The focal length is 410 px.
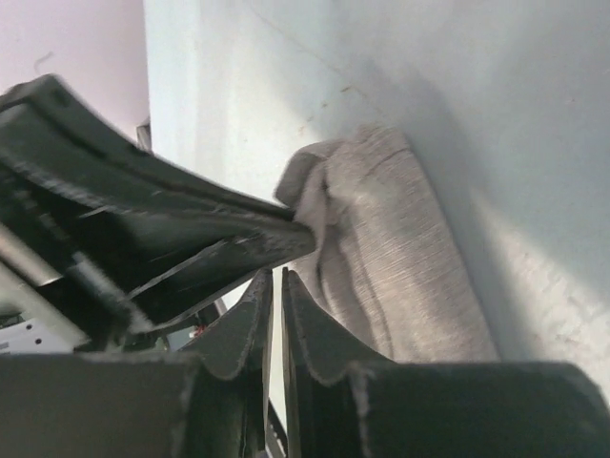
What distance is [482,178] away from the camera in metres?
0.137

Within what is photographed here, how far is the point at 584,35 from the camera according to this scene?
0.103 metres

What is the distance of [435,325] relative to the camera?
14.9 cm

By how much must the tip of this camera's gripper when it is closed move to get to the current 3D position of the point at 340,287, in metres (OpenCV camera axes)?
(0.026, 0.009, 0.037)

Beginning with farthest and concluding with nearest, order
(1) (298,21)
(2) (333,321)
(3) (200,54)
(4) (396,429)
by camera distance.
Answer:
(3) (200,54) → (1) (298,21) → (2) (333,321) → (4) (396,429)

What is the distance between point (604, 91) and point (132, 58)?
0.595 meters

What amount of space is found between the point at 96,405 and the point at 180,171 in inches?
5.64

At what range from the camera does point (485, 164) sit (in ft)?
0.442

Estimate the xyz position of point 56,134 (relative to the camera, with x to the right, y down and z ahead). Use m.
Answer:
(-0.085, -0.033, 0.136)

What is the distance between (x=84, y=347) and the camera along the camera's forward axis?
0.156 metres

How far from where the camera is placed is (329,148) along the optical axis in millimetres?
167

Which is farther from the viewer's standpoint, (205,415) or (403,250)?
(403,250)

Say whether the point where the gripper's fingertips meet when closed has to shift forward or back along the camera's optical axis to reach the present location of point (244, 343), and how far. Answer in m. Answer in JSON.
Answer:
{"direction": "back", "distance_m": 0.070}

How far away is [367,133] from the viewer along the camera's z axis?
0.521 feet

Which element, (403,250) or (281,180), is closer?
(403,250)

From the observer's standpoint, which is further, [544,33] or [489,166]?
[489,166]

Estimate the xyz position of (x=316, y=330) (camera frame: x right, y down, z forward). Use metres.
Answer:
(0.002, 0.022, 0.089)

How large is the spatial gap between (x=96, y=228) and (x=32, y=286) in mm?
29

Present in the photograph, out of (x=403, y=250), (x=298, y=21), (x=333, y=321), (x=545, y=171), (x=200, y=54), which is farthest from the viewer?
(x=200, y=54)

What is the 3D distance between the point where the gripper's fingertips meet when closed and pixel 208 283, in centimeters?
4.4

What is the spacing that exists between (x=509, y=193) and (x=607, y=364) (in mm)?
54

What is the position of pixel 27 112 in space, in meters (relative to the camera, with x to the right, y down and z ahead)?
(-0.092, -0.039, 0.129)

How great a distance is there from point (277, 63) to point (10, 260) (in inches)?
6.55

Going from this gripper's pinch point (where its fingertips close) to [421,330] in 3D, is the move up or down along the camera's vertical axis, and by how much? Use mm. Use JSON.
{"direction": "down", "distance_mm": 20}

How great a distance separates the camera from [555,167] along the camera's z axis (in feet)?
0.383

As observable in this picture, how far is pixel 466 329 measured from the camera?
0.146 metres

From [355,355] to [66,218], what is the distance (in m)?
0.115
